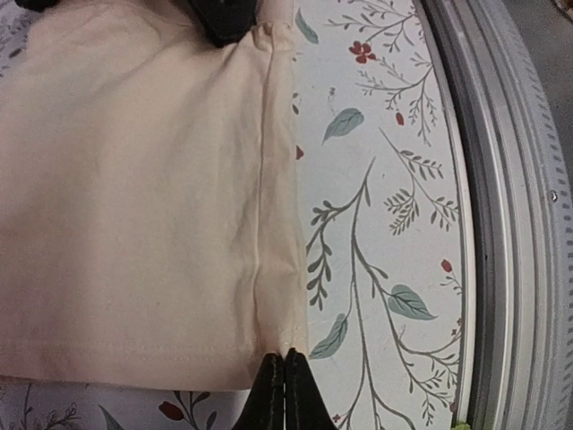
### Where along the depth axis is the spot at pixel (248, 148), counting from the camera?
13.7 centimeters

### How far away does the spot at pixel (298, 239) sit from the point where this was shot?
13.4 centimeters

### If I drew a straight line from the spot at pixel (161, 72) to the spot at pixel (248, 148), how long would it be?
6.2 centimeters

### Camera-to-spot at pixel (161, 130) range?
12.9 centimeters

